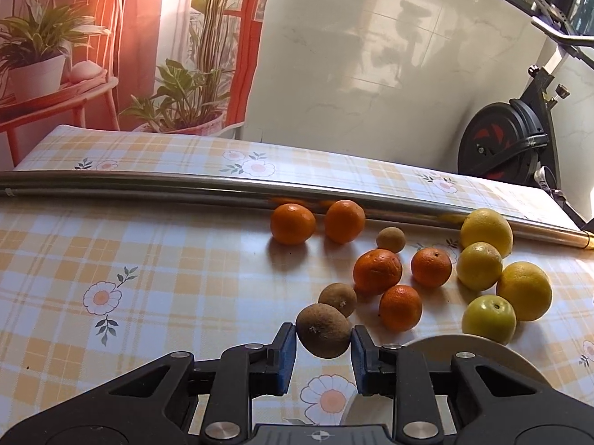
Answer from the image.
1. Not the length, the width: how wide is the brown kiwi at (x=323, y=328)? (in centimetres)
2.6 cm
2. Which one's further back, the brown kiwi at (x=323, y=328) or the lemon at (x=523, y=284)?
The lemon
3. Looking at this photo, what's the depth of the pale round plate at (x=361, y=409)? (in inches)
7.2 in
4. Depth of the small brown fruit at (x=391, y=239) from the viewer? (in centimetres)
30.9 cm
